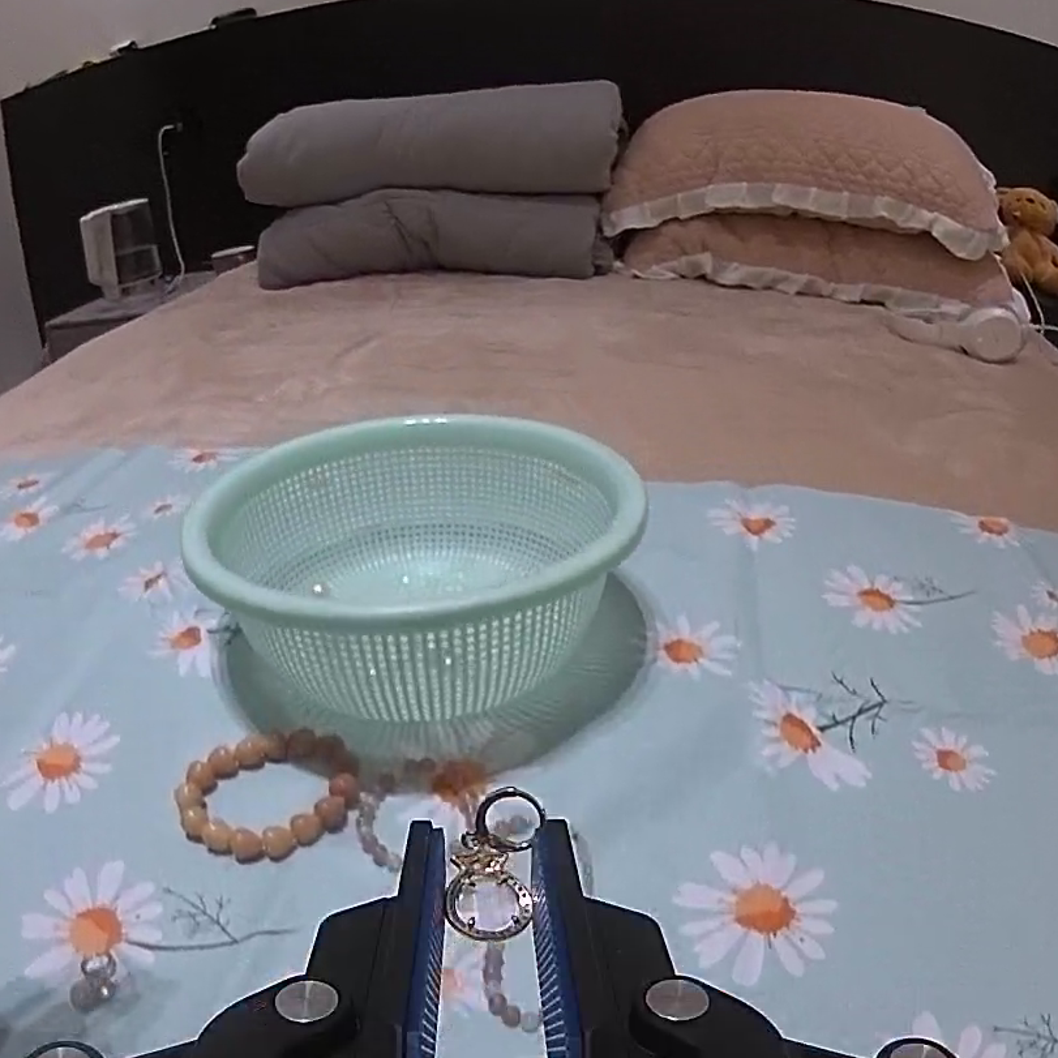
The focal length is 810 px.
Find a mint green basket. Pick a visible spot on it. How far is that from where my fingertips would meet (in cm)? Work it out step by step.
Where the fingertips would meet: at (479, 868), depth ≈ 12.9 cm
Mint green basket: at (414, 564), depth ≈ 45.4 cm
Forward = object depth - fingertip depth = 45.4 - 12.9 = 32.5 cm
Right of the fingertips ≈ -3.4 cm
Down from the fingertips ≈ -8.4 cm
Straight-line distance = √(forward² + right² + down²) = √(32.5² + (-3.4)² + (-8.4)²) = 33.7 cm
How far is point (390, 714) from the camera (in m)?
0.328
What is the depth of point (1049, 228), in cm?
112.0
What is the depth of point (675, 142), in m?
1.088
